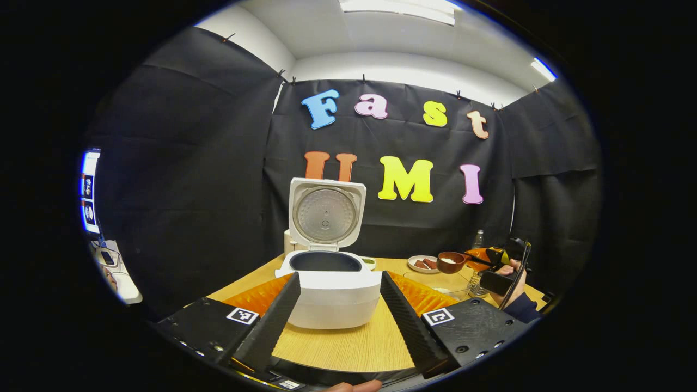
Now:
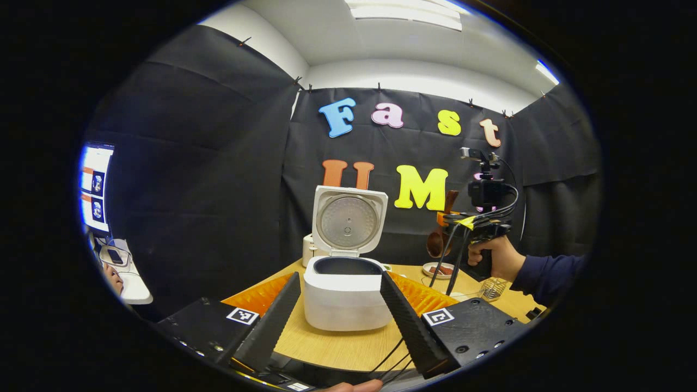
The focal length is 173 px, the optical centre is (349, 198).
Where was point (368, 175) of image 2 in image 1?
[351, 166]
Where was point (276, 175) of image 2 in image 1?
[258, 169]
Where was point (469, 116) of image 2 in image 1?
[456, 107]
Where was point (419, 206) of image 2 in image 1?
[403, 197]
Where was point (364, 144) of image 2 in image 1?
[346, 135]
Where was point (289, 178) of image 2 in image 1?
[271, 171]
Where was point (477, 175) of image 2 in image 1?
[463, 166]
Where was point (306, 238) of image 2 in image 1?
[286, 232]
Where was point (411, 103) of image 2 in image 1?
[397, 94]
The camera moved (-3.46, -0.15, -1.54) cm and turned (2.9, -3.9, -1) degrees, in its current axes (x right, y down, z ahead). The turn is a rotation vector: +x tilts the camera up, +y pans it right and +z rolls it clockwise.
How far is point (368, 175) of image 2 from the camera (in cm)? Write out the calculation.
Same point in image 1: (351, 166)
Lens distortion: small
Corrected for the turn = (351, 166) rotated by (-2.9, 3.9, 1) degrees = (363, 175)
Parallax in x = 363 − 368 = -5 px, too small to triangulate
Depth ≈ 104.6 cm
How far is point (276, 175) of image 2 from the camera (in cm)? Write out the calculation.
Same point in image 1: (258, 169)
Lens distortion: too large to triangulate
Depth ≈ 98.3 cm
